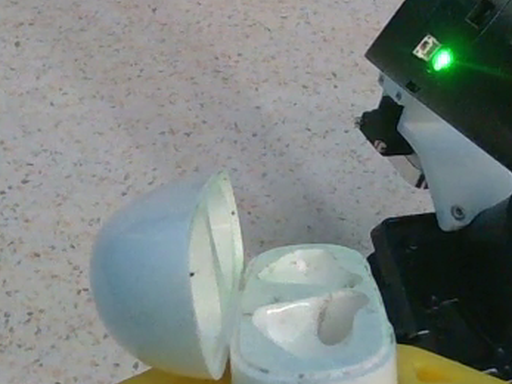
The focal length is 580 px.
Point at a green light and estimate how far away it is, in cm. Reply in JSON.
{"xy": [444, 56], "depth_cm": 13.5}
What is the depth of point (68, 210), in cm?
30.7
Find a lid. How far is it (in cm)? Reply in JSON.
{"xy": [168, 254], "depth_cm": 6.4}
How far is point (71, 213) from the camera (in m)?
0.31
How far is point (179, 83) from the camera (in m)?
0.38
